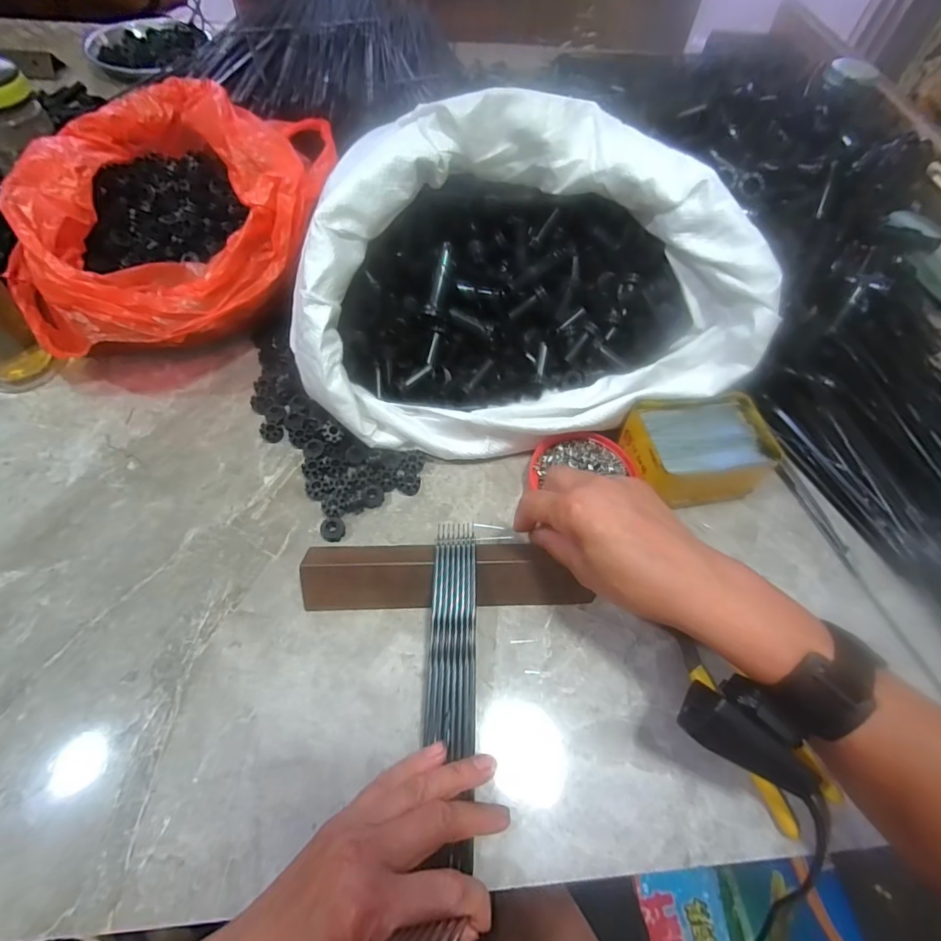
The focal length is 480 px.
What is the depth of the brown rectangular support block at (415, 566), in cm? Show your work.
Endpoints: (300, 579), (569, 572)
Physical span ≈ 20.7 cm
Span in pixels = √((569 - 300)² + (579 - 572)²) = 269 px
Depth = focal length · physical span / span in pixels = 480 · 20.7 / 269 = 36.9 cm
